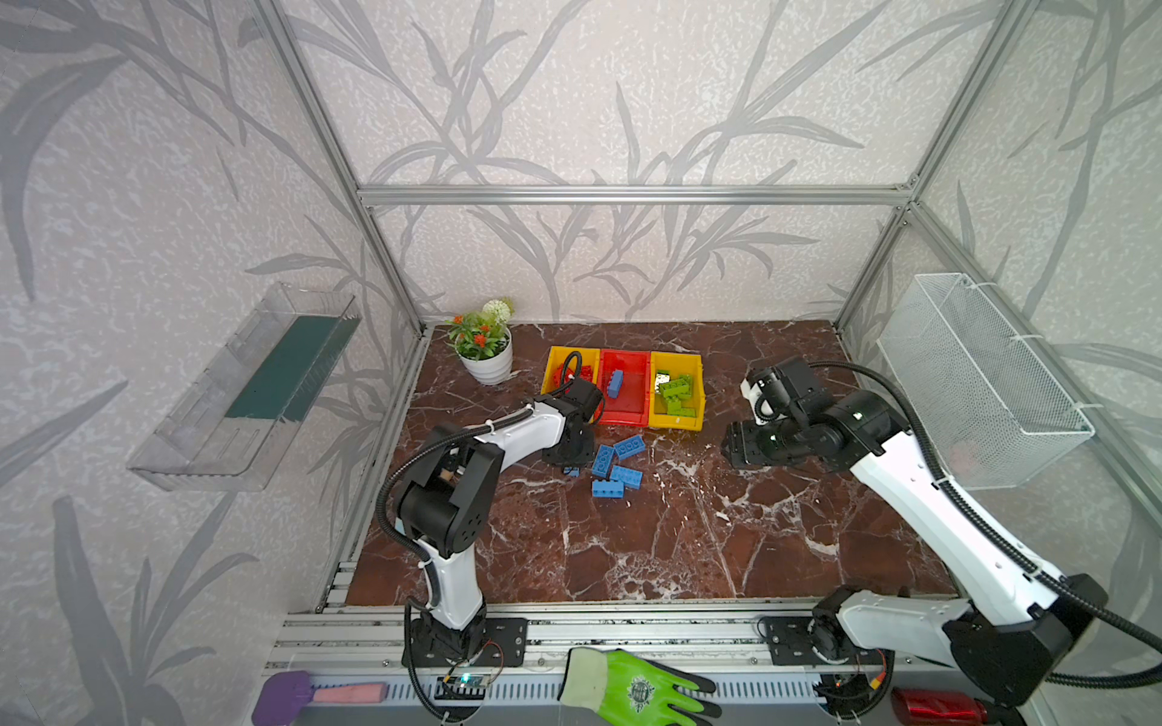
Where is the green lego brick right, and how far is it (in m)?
(675, 408), 1.028 m
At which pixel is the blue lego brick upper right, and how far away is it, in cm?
(631, 447), 96.7 cm
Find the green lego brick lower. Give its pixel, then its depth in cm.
(676, 391), 104.3 cm
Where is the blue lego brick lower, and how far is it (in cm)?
(601, 489), 90.4 cm
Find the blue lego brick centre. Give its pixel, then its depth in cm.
(630, 478), 93.3 cm
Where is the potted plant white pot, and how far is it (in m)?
(482, 340), 0.986 m
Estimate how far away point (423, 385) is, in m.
1.107
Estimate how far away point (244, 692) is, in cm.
69.7
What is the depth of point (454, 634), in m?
0.630
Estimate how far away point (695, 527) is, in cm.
87.9
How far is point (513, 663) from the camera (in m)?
0.729
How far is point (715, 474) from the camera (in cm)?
95.2
